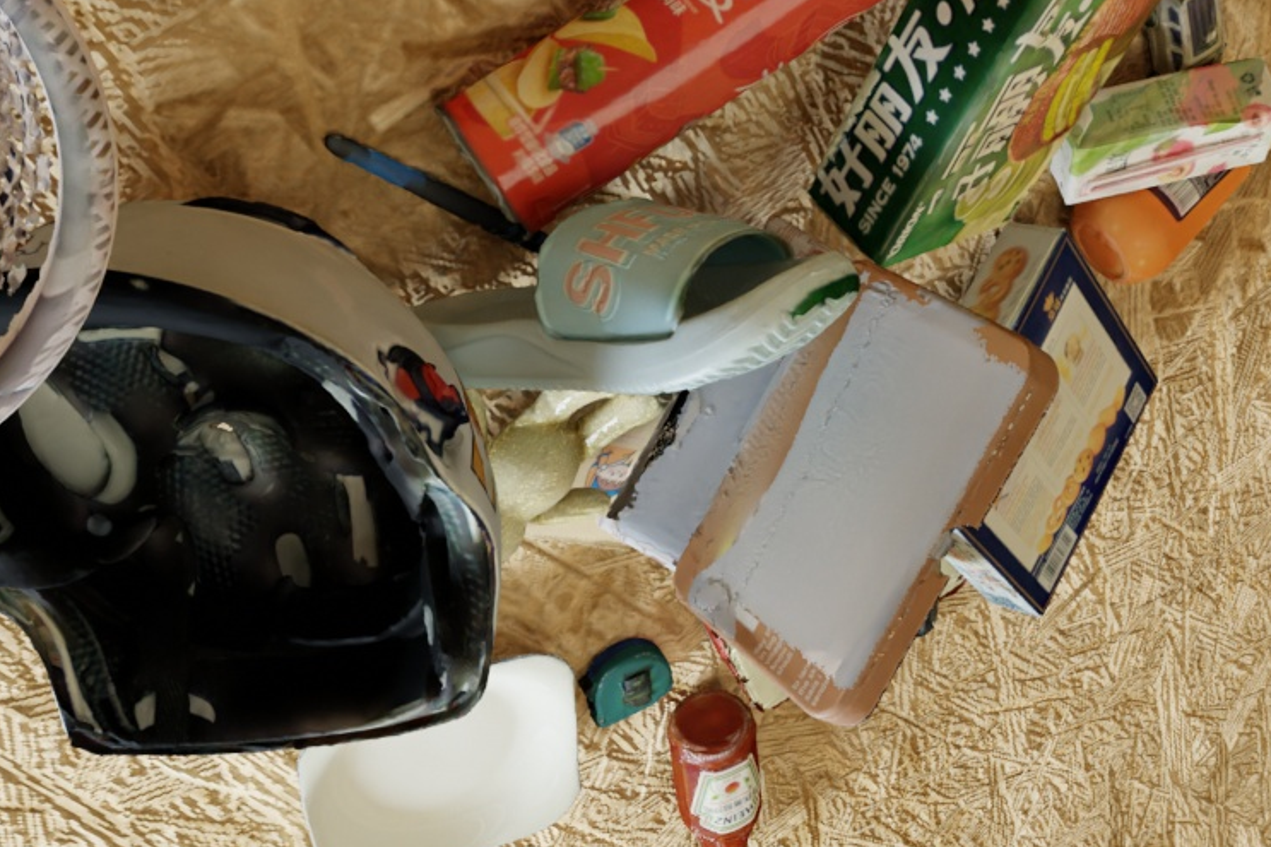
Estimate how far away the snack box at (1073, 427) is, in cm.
95.0
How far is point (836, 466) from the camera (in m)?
0.67
